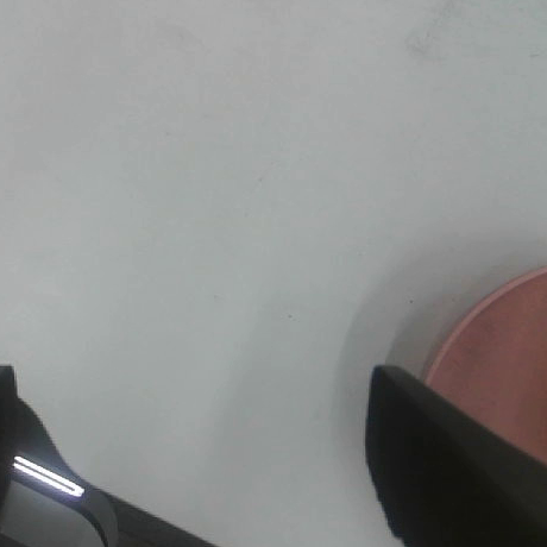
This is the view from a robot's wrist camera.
Query: Is the pink plate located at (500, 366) right of the gripper or left of it?
Result: Right.
Query: Forward gap along the approach axis between gripper tips and the pink plate? Say it as you would aloud.
Result: Seven inches.
